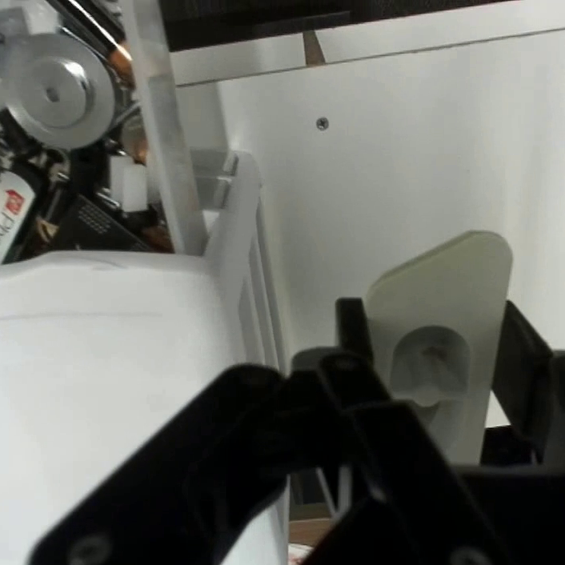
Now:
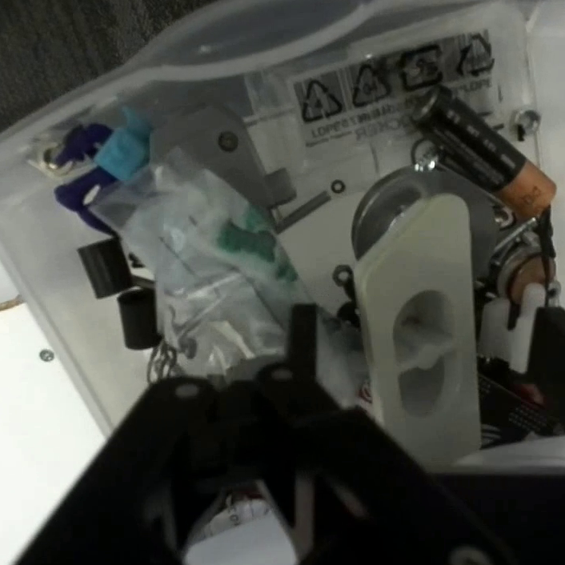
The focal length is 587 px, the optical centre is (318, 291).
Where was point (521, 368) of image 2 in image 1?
[128, 208]
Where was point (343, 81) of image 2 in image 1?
out of view
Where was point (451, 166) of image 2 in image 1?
[71, 32]
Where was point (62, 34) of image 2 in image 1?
out of view
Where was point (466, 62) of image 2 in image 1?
out of view
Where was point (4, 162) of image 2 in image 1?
out of view
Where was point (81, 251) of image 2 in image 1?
out of view
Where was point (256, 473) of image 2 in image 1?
on the gripper
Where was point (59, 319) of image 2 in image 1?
out of view
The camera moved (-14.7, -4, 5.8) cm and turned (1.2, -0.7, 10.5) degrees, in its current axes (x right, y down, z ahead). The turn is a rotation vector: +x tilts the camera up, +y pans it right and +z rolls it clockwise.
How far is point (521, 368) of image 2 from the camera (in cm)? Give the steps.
Same point in image 1: (128, 208)
Lens distortion: small
With the camera's turn undone = (128, 208) rotated by (-1.2, 0.7, -10.5) degrees = (126, 256)
Parallax in x = 126 - 521 = -395 px
Pixels from centre = 126 - 318 = -192 px
Depth = (focal length * move right - pixels from centre * move ahead) / parallax = (587 * (-14.7) - (-192) * 5.8) / (-395) = (-8628.9 - (-1113.6)) / (-395) = -7515.3 / (-395) = 19.0 cm
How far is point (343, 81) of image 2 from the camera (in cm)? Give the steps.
Same point in image 1: out of view, so can't triangulate
Estimated depth: about 16.2 cm
